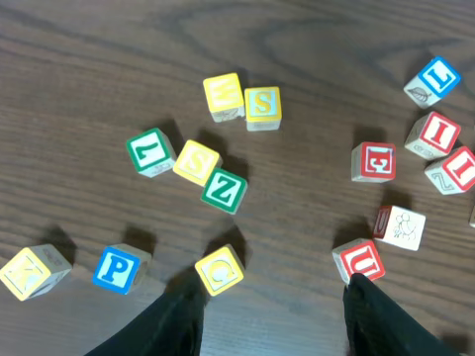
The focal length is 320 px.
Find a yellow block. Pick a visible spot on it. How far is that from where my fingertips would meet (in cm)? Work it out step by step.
Where the fingertips would meet: pixel (268, 292), depth ≈ 9.5 cm
Yellow block: pixel (220, 267), depth ≈ 25.6 cm
Forward = object depth - fingertip depth = 25.6 - 9.5 = 16.1 cm
Right of the fingertips ≈ -4.0 cm
Down from the fingertips ≈ 3.7 cm
Straight-line distance = √(forward² + right² + down²) = √(16.1² + (-4.0)² + 3.7²) = 17.0 cm
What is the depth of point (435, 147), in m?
0.277
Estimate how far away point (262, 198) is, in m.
0.294
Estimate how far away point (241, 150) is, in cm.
29.9
